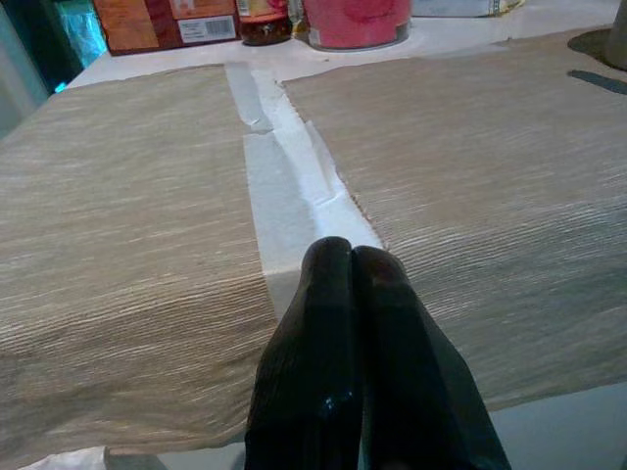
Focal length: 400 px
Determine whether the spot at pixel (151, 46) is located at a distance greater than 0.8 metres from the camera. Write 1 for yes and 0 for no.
0
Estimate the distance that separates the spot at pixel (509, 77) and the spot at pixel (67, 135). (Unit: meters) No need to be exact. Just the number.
0.32
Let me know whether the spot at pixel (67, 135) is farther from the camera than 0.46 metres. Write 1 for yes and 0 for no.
0
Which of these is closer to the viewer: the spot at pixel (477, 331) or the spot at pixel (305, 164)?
spot at pixel (477, 331)
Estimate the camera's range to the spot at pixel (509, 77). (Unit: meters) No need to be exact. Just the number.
0.28
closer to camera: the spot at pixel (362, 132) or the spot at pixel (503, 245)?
spot at pixel (503, 245)
